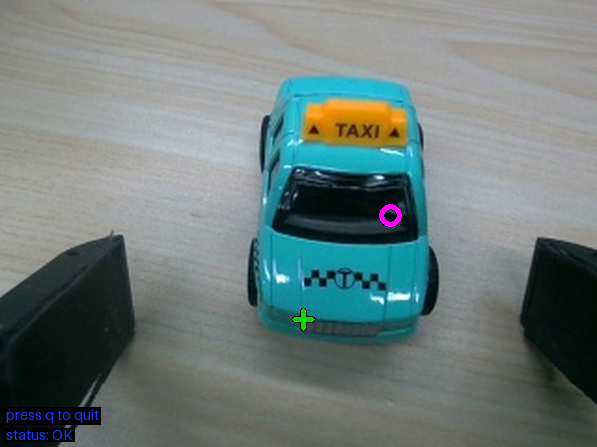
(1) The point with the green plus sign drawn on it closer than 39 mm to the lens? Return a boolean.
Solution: False
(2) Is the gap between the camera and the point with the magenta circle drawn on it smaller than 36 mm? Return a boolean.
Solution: False
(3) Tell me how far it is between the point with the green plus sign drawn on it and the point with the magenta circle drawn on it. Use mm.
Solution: approx 27 mm
